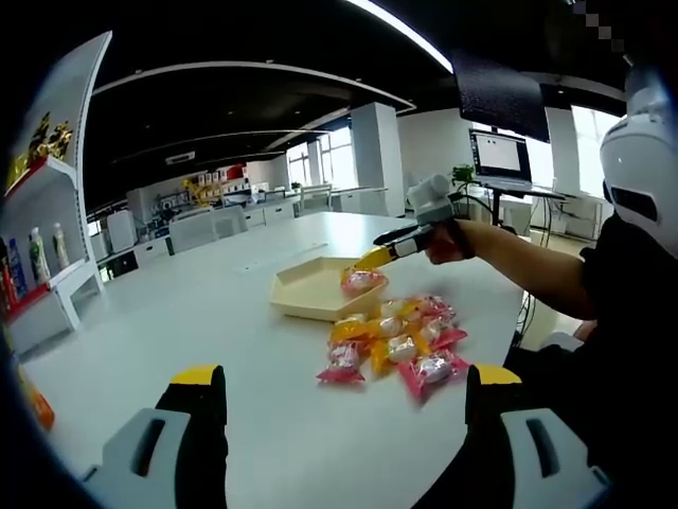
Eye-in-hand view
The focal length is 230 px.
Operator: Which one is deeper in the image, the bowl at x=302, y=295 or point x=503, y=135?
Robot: Point x=503, y=135.
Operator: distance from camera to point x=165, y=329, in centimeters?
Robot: Roughly 30.9 cm.
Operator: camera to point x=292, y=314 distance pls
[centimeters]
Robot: Roughly 32.8 cm.
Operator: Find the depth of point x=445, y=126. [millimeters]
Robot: Roughly 3833 mm.
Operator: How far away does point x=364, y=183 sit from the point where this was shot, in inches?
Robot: Roughly 169.9 in.
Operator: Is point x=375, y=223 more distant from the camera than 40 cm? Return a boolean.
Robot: True
